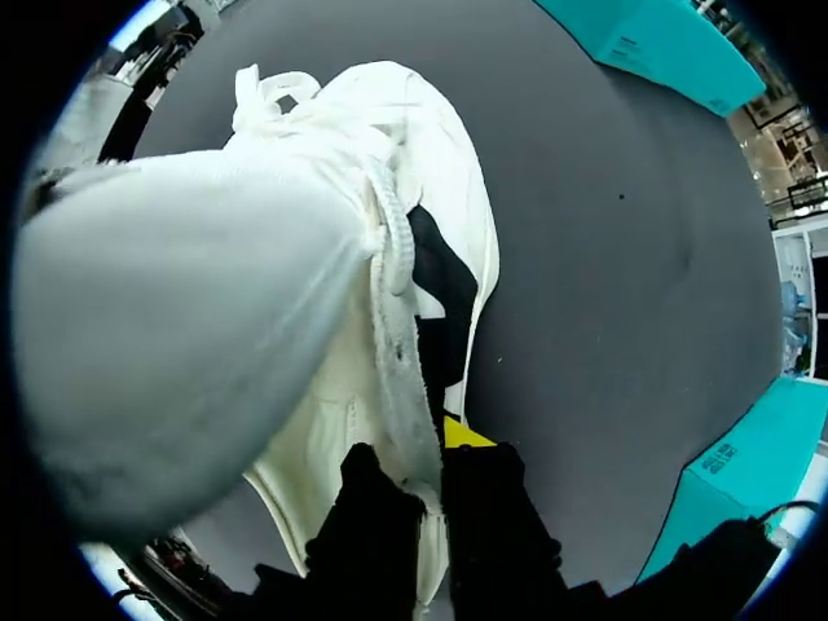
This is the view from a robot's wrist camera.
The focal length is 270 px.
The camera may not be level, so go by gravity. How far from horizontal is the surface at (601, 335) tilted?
about 0°
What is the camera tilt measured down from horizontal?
about 84°
